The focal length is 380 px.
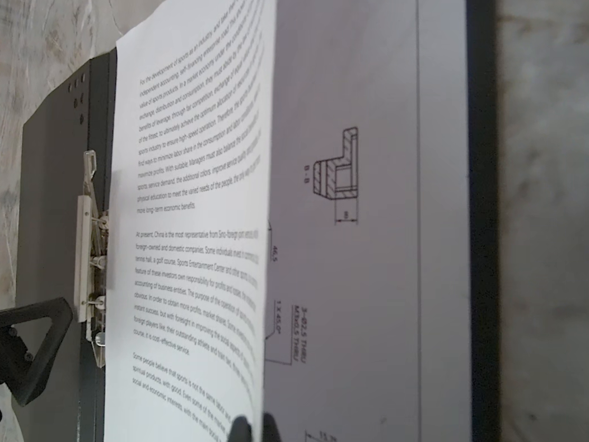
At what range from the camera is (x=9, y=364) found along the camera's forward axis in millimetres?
236

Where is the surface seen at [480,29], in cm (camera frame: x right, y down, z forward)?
(4.5, -4.4, 9.7)

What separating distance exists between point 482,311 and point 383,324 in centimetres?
2.6

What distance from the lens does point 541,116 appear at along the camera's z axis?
9.0 centimetres

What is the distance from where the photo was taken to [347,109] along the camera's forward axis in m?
0.12

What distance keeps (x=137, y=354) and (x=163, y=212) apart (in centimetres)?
7.7

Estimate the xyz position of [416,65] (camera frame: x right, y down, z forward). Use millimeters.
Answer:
(33, -40, 107)

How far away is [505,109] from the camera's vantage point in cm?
9.4

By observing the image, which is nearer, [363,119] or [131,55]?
[363,119]

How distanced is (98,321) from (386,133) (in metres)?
0.22

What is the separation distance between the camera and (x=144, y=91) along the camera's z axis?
209mm

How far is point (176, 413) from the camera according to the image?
17.3cm

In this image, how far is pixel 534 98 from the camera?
0.297ft

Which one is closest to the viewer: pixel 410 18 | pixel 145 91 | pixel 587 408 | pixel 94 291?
pixel 587 408

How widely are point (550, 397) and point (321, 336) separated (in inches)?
2.32

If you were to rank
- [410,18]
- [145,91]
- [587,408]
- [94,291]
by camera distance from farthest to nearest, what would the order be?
[94,291] > [145,91] > [410,18] > [587,408]

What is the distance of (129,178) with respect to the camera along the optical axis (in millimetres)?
217

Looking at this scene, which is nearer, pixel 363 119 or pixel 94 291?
pixel 363 119

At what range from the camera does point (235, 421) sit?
3.47 inches

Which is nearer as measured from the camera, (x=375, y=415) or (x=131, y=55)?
(x=375, y=415)

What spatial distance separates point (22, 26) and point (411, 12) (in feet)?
1.77

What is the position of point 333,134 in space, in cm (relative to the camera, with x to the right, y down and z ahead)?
(1.2, -2.6, 12.3)

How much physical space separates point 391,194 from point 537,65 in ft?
0.14
